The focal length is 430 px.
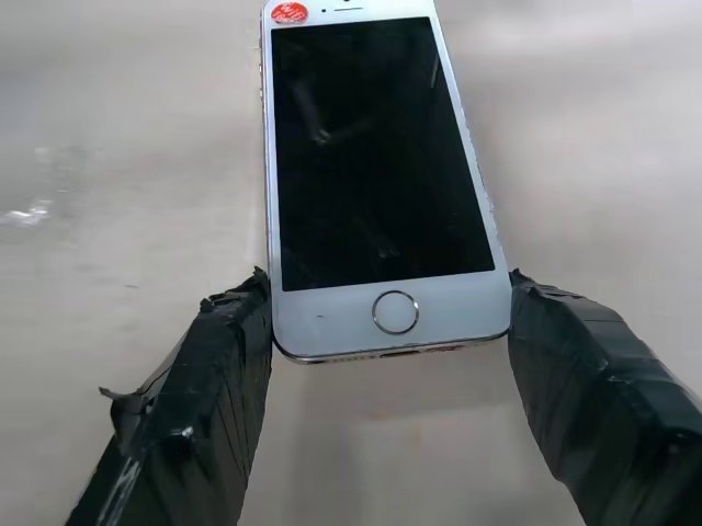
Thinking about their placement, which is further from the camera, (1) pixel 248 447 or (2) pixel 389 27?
(2) pixel 389 27

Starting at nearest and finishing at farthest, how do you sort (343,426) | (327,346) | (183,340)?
(183,340) < (327,346) < (343,426)

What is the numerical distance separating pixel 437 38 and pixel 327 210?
0.07m

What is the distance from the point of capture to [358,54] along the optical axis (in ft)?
0.42

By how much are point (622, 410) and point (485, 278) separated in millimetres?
44

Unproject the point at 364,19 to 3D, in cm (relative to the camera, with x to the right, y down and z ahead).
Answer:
(0.6, -7.5, 13.2)

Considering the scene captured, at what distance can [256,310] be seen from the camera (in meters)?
0.08

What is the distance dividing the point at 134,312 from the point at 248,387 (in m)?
0.08

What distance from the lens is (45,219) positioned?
15.0cm

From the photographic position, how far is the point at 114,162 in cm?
15.9

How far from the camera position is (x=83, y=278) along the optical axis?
142 mm

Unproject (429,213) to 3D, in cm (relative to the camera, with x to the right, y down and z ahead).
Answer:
(2.0, -1.2, 10.5)

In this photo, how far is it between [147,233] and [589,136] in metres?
0.16

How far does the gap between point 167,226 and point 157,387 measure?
4.00 inches

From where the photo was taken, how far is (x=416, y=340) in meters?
0.09

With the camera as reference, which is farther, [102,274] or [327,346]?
[102,274]

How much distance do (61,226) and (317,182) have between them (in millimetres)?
101

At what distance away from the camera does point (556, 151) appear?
0.16 metres

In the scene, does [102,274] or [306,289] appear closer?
[306,289]

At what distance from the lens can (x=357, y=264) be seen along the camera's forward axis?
0.10m

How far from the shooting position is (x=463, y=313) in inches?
3.72

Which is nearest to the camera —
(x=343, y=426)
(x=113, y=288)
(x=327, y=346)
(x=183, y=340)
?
(x=183, y=340)

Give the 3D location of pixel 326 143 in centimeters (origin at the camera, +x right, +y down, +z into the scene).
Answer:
(-0.5, -3.1, 11.4)
